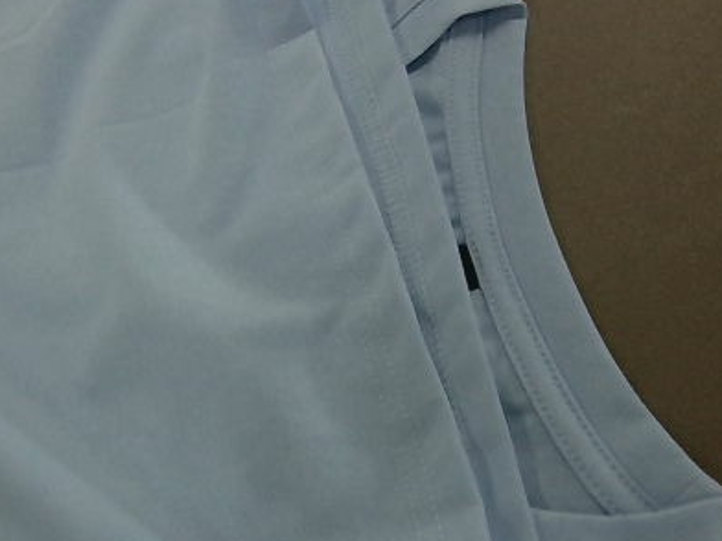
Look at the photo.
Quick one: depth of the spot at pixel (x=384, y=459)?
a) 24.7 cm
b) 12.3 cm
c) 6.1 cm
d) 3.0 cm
a)
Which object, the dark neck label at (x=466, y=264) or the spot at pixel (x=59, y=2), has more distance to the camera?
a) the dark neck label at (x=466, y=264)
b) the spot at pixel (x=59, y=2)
b)
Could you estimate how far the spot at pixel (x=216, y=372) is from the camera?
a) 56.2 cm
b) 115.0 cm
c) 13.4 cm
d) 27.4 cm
d)
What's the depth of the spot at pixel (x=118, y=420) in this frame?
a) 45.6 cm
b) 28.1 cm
b)
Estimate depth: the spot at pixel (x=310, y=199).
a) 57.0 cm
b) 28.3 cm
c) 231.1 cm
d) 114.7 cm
b)
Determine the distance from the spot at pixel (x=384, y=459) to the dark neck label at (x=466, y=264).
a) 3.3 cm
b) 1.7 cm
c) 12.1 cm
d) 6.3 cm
d)
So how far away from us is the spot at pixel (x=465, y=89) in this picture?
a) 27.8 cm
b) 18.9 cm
a)
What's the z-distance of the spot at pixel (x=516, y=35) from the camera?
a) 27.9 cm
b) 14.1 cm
a)
